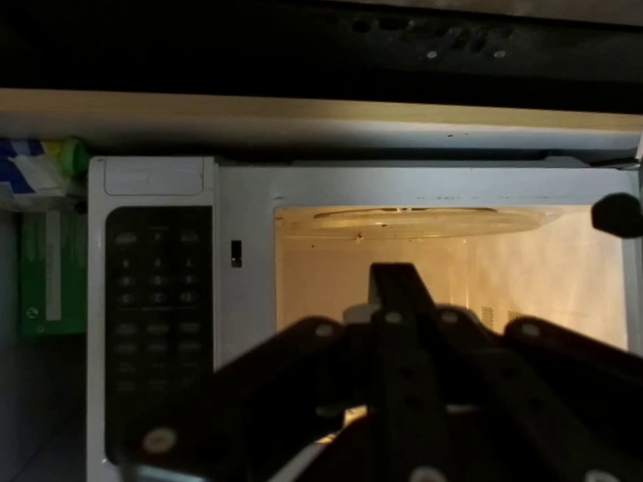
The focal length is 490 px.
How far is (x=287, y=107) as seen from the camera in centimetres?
37.3

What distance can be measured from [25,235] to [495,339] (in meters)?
0.523

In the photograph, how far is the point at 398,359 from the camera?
0.102 m

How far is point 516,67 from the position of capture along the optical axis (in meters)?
0.457

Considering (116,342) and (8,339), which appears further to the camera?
(8,339)

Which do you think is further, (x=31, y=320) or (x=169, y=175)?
(x=31, y=320)

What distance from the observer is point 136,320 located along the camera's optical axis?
366 millimetres

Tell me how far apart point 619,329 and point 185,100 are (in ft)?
1.488

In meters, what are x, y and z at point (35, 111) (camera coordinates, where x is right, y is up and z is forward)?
(-0.199, 0.090, 0.334)

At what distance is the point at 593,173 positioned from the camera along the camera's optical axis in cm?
46.8

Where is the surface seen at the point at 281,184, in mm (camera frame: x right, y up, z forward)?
(-35, 49, 421)

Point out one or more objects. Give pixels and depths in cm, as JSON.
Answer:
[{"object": "control panel", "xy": [157, 321], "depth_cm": 36.9}, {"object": "green box", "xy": [53, 282], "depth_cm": 51.4}]

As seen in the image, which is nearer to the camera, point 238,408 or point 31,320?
point 238,408

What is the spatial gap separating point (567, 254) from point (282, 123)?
1.193ft

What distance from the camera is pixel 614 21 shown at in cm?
37.9

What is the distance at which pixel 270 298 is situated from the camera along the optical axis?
0.413m

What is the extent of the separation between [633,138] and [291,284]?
445 millimetres

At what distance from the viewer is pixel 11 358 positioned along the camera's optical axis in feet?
1.630
